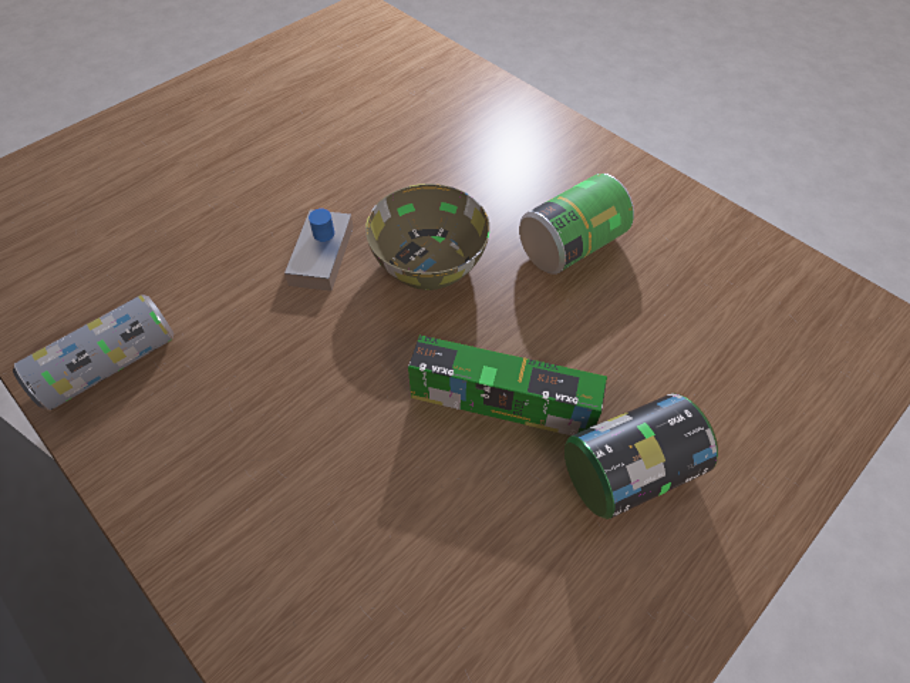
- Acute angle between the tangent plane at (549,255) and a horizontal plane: 90 degrees
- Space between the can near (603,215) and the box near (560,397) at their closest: 14.0cm
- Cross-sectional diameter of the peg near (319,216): 2.5cm
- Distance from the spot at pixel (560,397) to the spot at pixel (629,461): 8.2cm
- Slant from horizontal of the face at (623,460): 14 degrees
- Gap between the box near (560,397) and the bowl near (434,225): 7.4cm
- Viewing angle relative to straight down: 35 degrees
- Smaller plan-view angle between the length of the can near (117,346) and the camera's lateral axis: 41 degrees
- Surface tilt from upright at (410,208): 23 degrees
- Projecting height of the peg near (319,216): 2.7cm
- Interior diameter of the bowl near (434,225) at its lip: 12.9cm
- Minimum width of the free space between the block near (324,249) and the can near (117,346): 12.7cm
